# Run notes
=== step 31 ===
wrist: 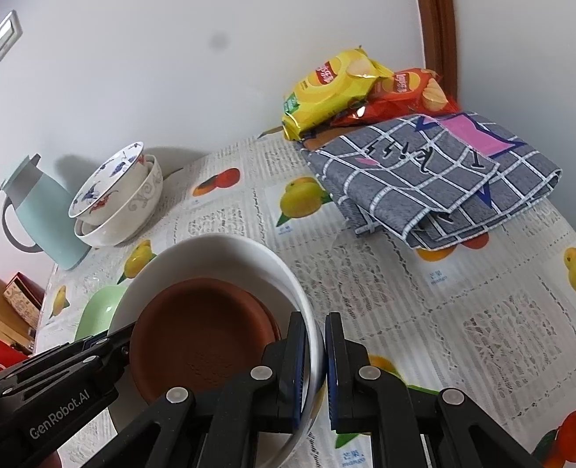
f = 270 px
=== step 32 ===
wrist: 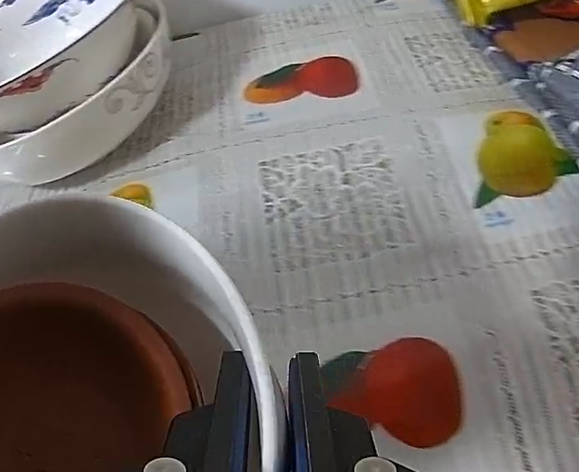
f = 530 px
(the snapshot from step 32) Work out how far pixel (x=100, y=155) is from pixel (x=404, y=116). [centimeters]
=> They're about 20.0 centimeters apart.
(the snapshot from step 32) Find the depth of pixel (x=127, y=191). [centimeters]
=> Depth: 32.3 centimeters.
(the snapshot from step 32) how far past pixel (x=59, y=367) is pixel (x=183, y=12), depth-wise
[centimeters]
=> It's 32.9 centimeters farther away.
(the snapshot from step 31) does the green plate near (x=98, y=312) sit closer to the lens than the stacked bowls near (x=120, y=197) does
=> Yes.
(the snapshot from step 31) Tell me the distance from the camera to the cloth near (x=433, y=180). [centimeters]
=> About 24.9 centimeters.
